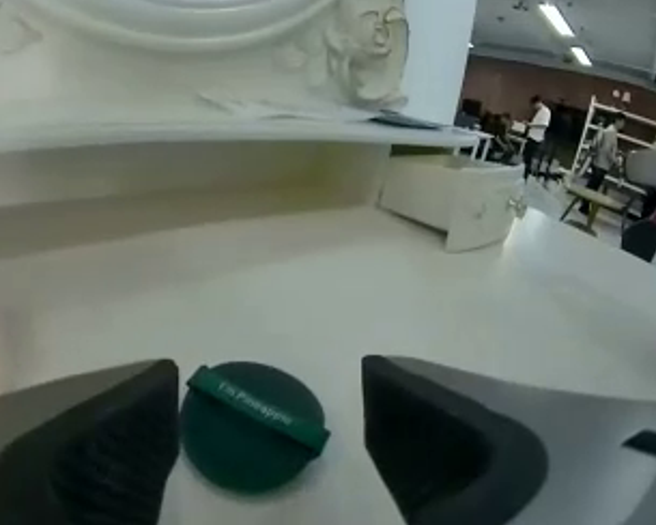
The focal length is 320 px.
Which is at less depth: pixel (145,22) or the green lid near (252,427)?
the green lid near (252,427)

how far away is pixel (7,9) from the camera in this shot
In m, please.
about 0.118 m

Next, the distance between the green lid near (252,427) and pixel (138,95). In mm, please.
about 267 mm

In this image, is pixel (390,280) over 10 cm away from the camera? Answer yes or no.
yes

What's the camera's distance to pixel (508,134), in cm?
about 476.8 cm

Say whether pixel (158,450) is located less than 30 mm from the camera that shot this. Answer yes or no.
no

